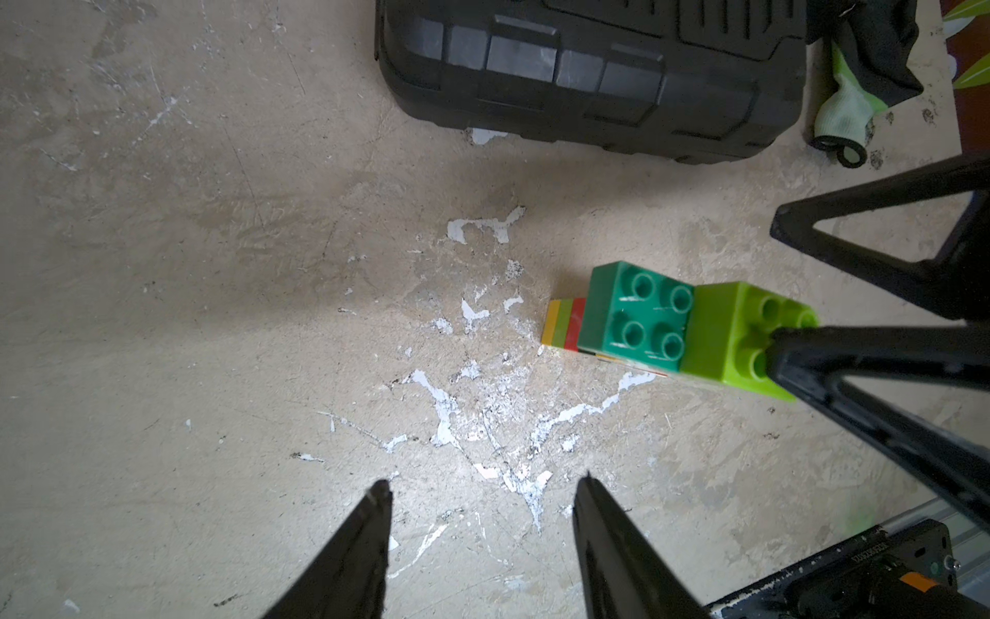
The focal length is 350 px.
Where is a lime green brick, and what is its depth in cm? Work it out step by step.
Position in the image: (737, 314)
Edge pixels: (734, 385), (760, 288)
Size in the image = sqrt((760 - 734)^2 + (385 - 288)^2) = 100 px
Actual size: about 3.0 cm
Depth = focal length * actual size / size in the image = 350 * 3.0 / 100 = 10.5 cm
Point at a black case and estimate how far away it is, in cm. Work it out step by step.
Position in the image: (672, 78)
Edge pixels: (386, 81), (804, 81)
Size in the image = 804 - 386 = 418 px
Actual size: about 26.2 cm
Depth = focal length * actual size / size in the image = 350 * 26.2 / 418 = 21.9 cm
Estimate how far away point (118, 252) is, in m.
0.199
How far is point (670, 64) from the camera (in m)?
0.200
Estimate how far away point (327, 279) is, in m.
0.224
